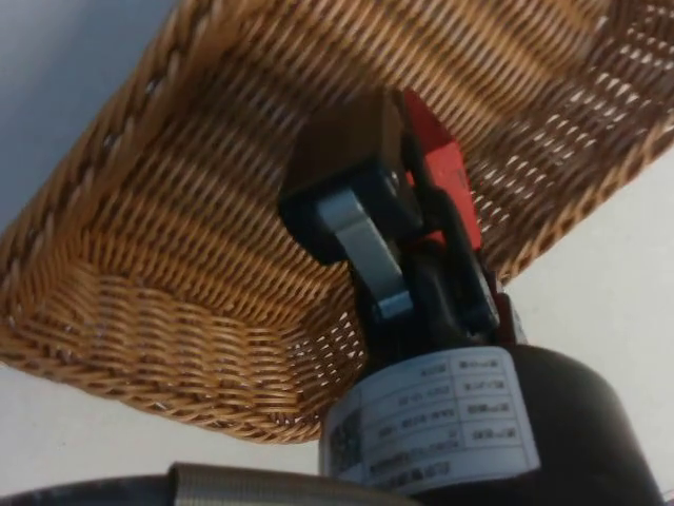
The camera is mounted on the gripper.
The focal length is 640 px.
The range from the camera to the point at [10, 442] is 38.2 centimeters.
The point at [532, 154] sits 29.6 centimeters from the camera.
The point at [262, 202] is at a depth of 30.1 centimeters.
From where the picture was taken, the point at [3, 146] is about 26.6 centimeters away.
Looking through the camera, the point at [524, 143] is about 29.9 centimeters away.
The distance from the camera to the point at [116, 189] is 28.1 centimeters.
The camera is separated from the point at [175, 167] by 27.9 centimeters.
